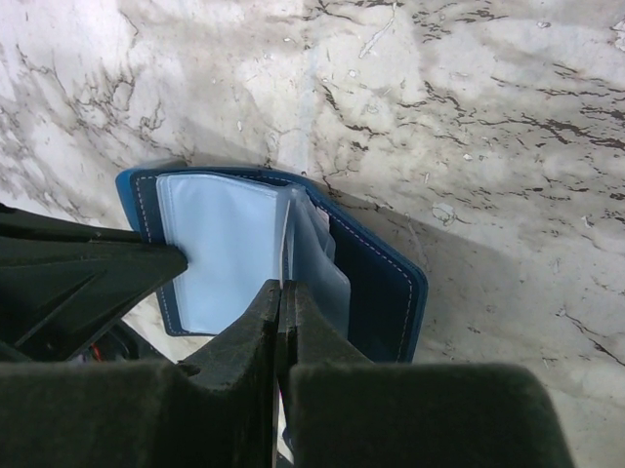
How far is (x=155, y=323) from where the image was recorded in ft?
1.101

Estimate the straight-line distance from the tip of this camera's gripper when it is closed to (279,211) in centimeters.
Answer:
3.8

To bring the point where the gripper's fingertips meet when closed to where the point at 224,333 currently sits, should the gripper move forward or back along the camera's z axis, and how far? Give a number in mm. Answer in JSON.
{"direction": "back", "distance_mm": 54}

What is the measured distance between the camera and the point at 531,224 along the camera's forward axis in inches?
5.12

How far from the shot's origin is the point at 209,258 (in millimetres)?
204

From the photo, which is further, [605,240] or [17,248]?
[17,248]

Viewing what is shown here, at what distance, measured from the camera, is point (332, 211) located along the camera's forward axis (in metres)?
0.168

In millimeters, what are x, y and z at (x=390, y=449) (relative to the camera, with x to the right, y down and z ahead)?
(5, 15, 30)

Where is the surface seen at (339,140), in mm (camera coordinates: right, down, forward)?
(10, -36, 162)

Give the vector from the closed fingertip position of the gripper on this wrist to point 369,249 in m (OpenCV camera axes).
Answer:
(0.032, -0.013, 0.016)

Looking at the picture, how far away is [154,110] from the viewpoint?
22.7cm

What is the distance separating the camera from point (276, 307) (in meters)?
0.114

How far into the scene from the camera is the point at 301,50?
0.515 ft

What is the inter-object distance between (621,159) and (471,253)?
5.1 centimetres

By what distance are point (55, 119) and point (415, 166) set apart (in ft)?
0.937

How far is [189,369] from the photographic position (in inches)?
2.90

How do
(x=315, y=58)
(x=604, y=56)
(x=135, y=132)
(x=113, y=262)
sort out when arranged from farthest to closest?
(x=135, y=132) → (x=113, y=262) → (x=315, y=58) → (x=604, y=56)

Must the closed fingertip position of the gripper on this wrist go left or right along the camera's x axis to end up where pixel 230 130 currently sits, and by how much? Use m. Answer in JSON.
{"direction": "left", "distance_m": 0.028}

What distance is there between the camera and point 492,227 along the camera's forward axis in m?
0.138

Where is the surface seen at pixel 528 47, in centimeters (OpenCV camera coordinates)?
(5.8, -5.0, 11.3)

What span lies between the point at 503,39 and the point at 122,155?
0.753ft

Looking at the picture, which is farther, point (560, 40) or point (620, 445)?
point (620, 445)

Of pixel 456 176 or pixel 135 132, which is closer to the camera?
pixel 456 176

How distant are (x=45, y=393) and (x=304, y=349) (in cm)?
5.7

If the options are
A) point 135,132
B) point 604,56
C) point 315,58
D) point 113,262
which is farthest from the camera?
point 135,132

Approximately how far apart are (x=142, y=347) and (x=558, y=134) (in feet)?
1.201

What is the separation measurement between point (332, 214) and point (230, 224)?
0.049m
